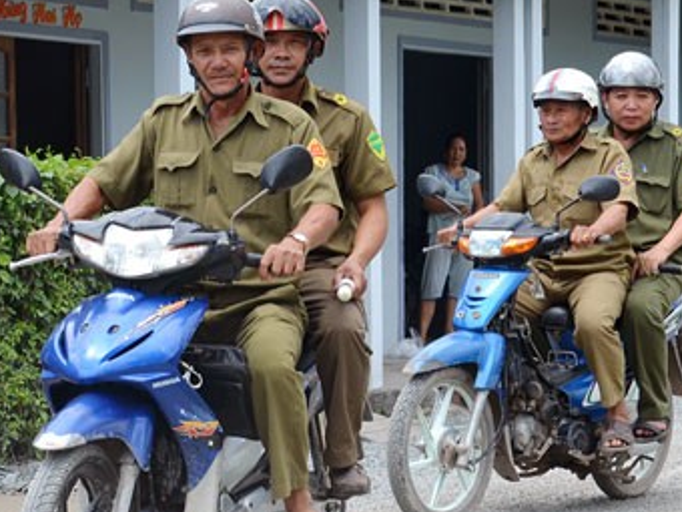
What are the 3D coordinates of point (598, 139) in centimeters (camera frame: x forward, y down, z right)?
(805, -49, 109)

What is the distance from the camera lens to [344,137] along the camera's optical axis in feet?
20.3

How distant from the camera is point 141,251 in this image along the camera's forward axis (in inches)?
198

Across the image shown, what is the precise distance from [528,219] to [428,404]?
0.88 meters

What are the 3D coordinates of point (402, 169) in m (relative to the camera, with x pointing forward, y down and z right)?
(17.07, -0.78, 0.55)

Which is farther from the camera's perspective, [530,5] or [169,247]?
[530,5]

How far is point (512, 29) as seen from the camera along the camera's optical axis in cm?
1457

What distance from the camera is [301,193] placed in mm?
5670

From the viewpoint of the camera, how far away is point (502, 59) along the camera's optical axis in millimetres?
14627

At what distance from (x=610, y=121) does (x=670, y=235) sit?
0.70 metres

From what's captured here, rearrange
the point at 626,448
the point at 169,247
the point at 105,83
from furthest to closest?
the point at 105,83
the point at 626,448
the point at 169,247

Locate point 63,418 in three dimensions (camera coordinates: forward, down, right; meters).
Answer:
(4.83, 0.42, -0.72)

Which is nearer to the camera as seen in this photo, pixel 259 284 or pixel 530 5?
pixel 259 284

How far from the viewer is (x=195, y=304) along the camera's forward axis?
5183 millimetres

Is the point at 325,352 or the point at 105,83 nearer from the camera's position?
the point at 325,352

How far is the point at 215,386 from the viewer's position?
5332 millimetres

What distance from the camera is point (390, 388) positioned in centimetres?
1293

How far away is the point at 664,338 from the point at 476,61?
10203 millimetres

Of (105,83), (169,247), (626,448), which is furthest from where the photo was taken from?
(105,83)

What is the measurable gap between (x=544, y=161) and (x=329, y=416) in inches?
108

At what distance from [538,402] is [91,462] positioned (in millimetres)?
3322

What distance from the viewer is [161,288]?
5081mm

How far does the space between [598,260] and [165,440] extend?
3368 millimetres
